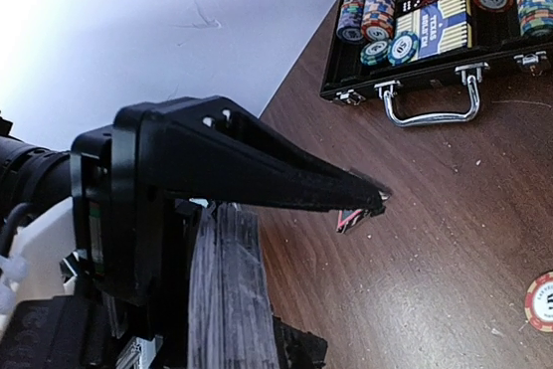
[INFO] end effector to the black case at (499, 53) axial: 15.4 cm
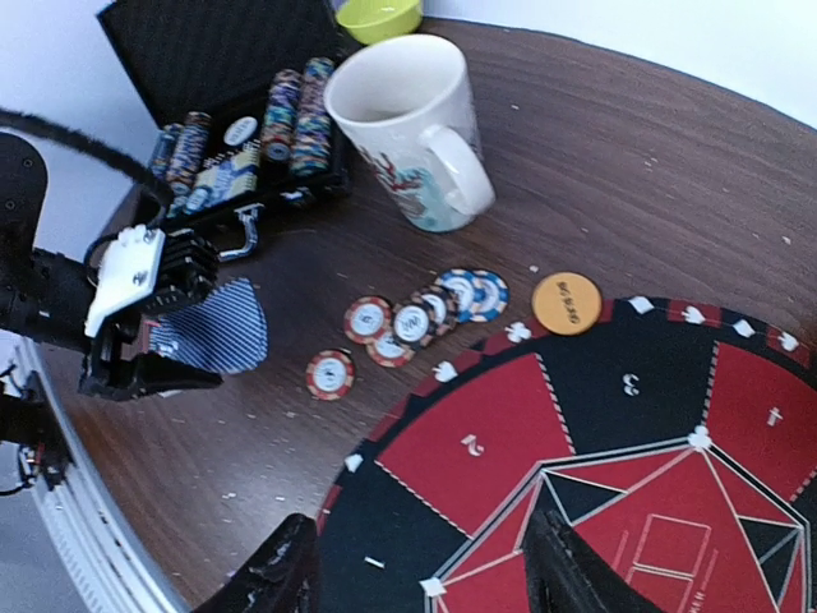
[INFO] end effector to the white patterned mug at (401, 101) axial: 28.0 cm
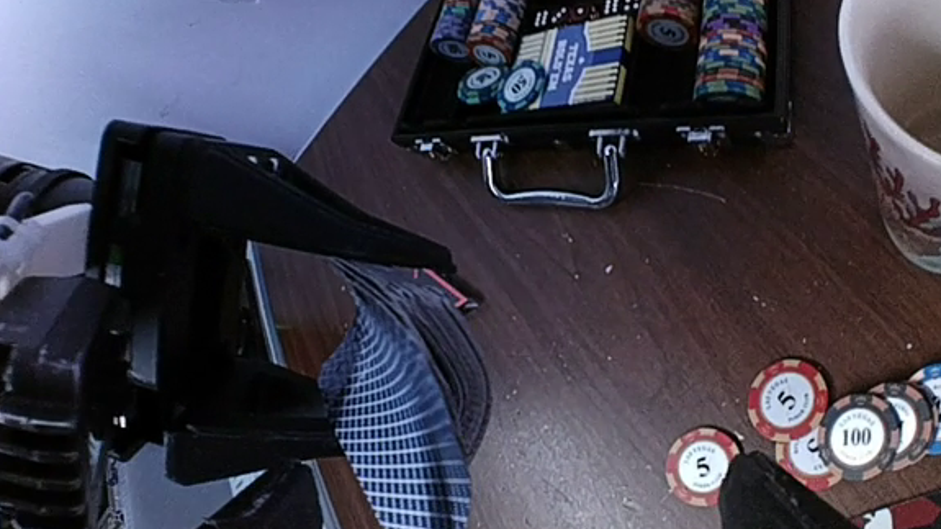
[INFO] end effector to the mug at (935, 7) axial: 10.2 cm
